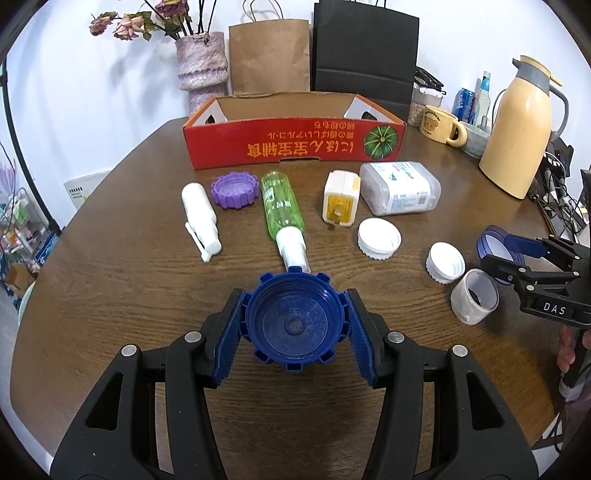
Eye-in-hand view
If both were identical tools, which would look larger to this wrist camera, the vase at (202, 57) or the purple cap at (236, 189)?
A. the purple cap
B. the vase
A.
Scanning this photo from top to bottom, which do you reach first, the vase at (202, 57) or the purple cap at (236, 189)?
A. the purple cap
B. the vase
B.
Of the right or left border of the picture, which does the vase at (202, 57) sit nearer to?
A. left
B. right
A.
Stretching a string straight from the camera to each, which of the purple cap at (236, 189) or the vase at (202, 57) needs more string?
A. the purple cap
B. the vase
B.
